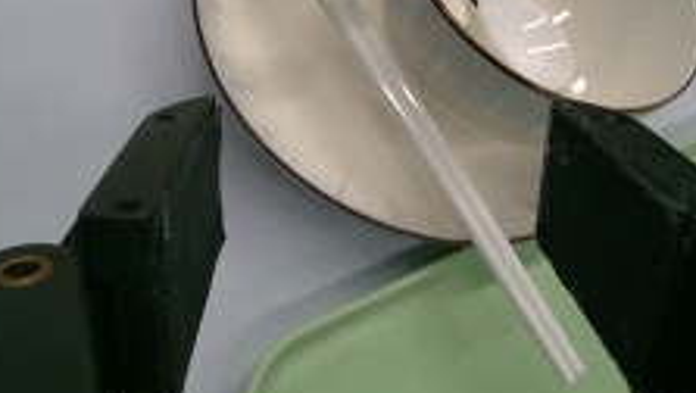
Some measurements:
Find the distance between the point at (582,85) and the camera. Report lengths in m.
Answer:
Approximately 0.265 m.
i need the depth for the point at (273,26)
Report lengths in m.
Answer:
0.264 m or so.
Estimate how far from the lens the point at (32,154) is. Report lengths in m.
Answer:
The point at (32,154) sits about 0.223 m away.
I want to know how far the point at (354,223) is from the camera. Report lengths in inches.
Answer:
9.8 in from the camera.
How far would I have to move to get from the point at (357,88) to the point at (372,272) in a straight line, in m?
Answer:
Approximately 0.073 m.
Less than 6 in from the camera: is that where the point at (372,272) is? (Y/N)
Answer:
N
